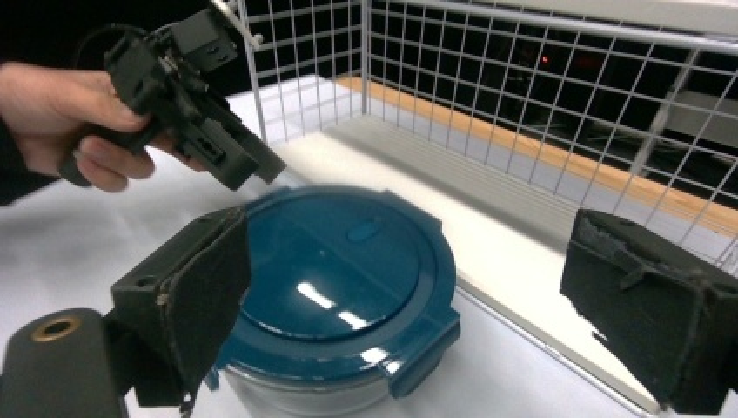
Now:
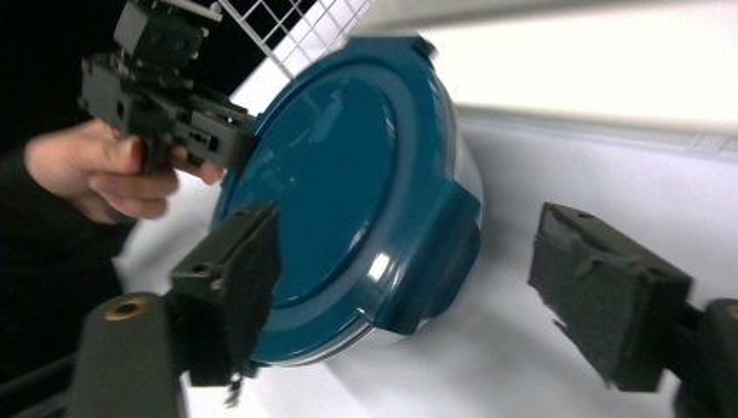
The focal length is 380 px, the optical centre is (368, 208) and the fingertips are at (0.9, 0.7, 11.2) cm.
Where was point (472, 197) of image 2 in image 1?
[458, 331]
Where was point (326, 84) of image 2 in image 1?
[368, 207]
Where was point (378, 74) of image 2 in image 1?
[413, 231]
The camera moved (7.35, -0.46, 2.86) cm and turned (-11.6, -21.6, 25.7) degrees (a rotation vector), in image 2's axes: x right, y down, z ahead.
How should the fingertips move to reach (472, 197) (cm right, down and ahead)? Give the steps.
In image 1: (458, 331)
Lens distortion: small
Without the rotation = (458, 331) rotated by (11.6, 21.6, -25.7) degrees = (660, 174)
Parallax in x = 660 - 472 = 188 px
Pixels from centre = 660 - 368 = 292 px
Depth = (focal length * move right - pixels from centre * move ahead) / parallax = (380 * 7.35 - 292 * 2.86) / 188 = (2793 - 835.12) / 188 = 1957.88 / 188 = 10.4 cm
Right of the camera = (x - centre x) * depth / focal length = (472 - 368) * 10.4 / 380 = 2.8 cm
Down from the camera = (y - centre y) * depth / focal length = (197 - 208) * 10.4 / 380 = -0.3 cm
From the fingertips = (right, down, depth) - fingertips = (2.8, -0.3, 10.4) - (0.9, 0.7, 11.2) = (1.9, -1.0, -0.8) cm
Would the fingertips close on that exact spot? maybe
